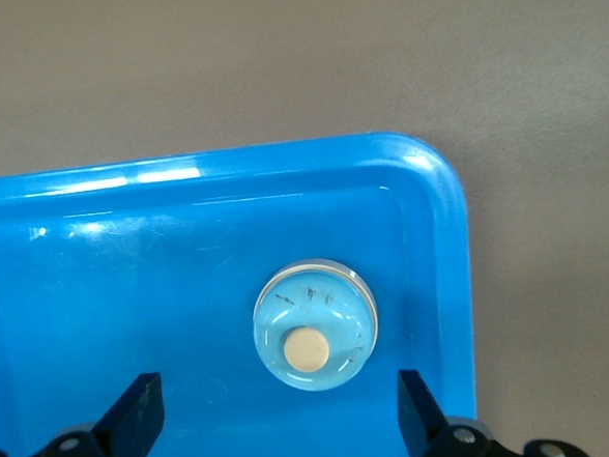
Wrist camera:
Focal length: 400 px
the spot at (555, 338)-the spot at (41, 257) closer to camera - The spot at (555, 338)
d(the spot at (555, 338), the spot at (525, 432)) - 5.4 cm
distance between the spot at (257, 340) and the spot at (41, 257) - 14.4 cm
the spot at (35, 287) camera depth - 23.8 cm
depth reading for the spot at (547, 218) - 19.5 cm
